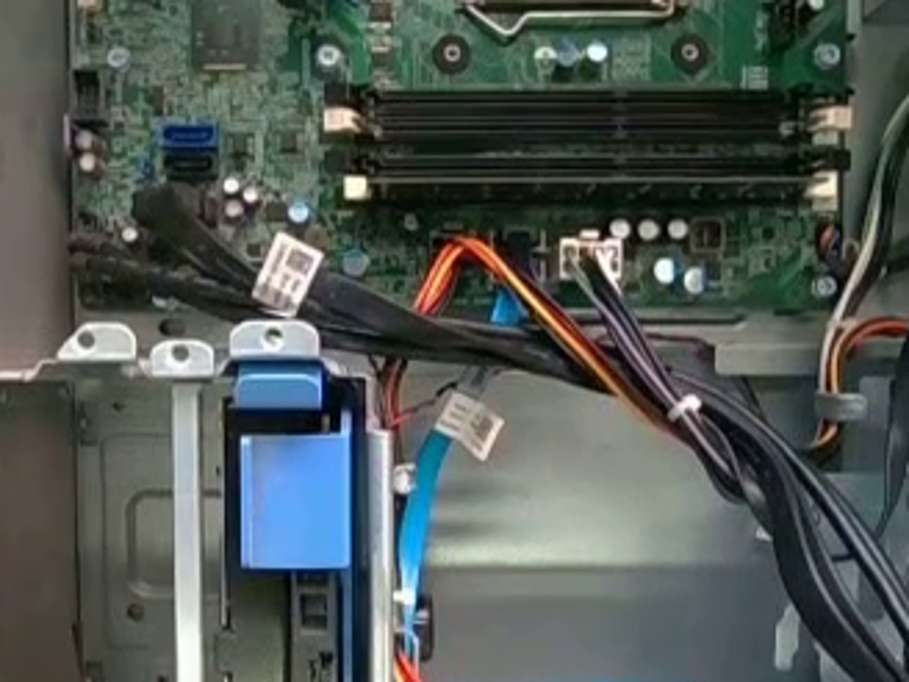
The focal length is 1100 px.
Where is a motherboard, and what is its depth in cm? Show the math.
Location: (394, 9)
Edge pixels: (73, 42), (846, 42)
Size in pixels = 846 - 73 = 773 px
Actual size ~ 24.3 cm
Depth = focal length * actual size / size in pixels = 1100 * 24.3 / 773 = 34.6 cm
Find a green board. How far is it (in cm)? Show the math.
Location: (187, 37)
Edge pixels: (73, 41), (843, 41)
Size in pixels = 843 - 73 = 770 px
Actual size ~ 24.2 cm
Depth = focal length * actual size / size in pixels = 1100 * 24.2 / 770 = 34.6 cm
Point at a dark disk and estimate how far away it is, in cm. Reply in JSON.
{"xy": [450, 51], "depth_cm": 34.2}
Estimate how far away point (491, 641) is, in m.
0.373
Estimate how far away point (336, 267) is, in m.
0.346
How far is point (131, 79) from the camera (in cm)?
34.3
